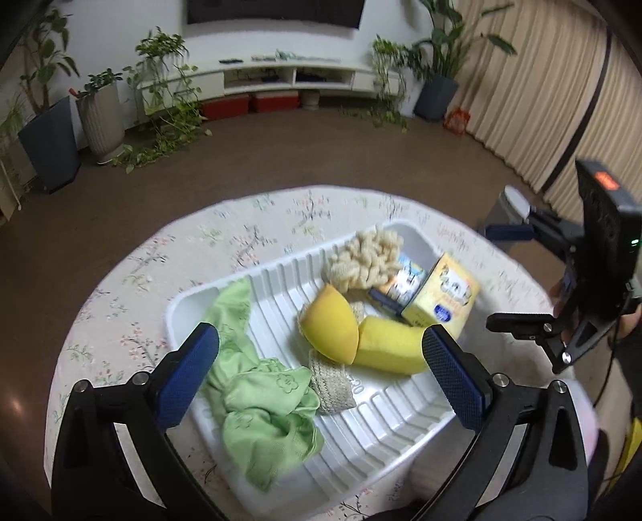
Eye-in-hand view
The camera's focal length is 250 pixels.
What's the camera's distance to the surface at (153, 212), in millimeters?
Approx. 865 millimeters
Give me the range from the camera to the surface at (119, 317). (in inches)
Approx. 7.0 inches
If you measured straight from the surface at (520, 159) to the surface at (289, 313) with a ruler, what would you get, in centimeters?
Approx. 287.7 centimeters
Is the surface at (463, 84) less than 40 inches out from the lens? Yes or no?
No
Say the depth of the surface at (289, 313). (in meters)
Approx. 0.217 meters
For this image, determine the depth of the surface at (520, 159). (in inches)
Approx. 71.1 inches
